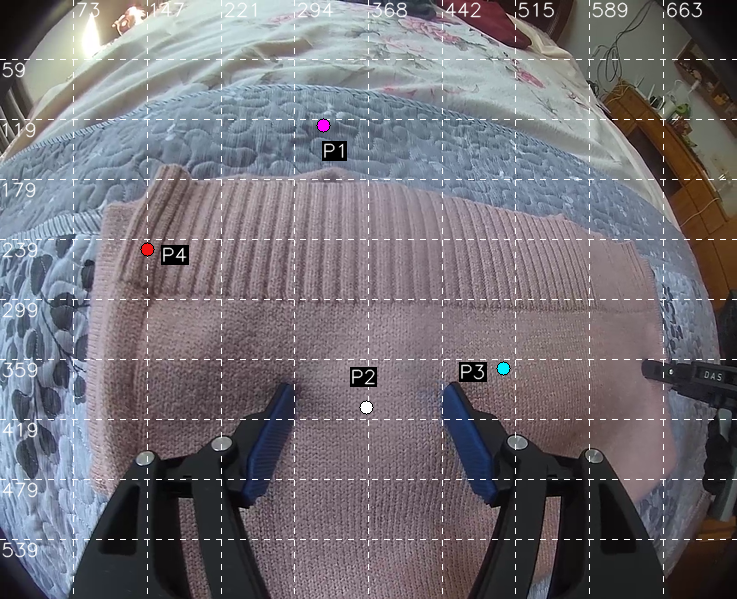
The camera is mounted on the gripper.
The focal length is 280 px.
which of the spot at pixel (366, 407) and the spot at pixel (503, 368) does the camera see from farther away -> the spot at pixel (503, 368)
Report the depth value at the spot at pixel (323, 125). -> ~7.6 inches
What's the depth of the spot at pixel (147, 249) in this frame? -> ~4.1 inches
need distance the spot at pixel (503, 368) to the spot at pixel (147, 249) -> ~7.5 inches
